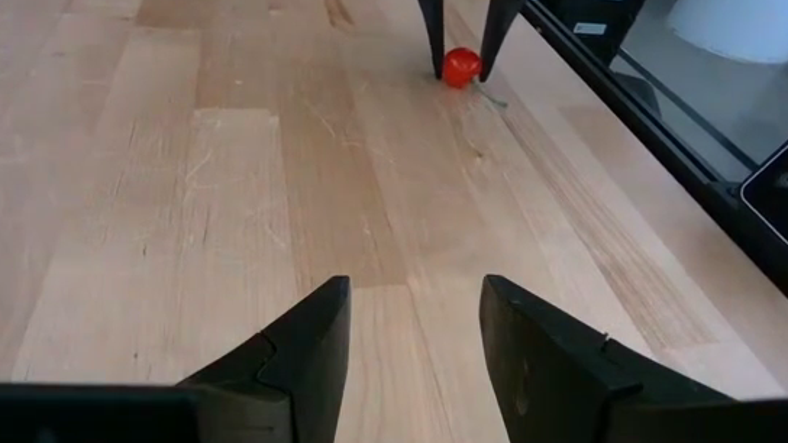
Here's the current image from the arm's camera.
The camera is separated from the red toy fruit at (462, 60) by 31.1 centimetres.
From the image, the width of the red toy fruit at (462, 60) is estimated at 2.4 centimetres.
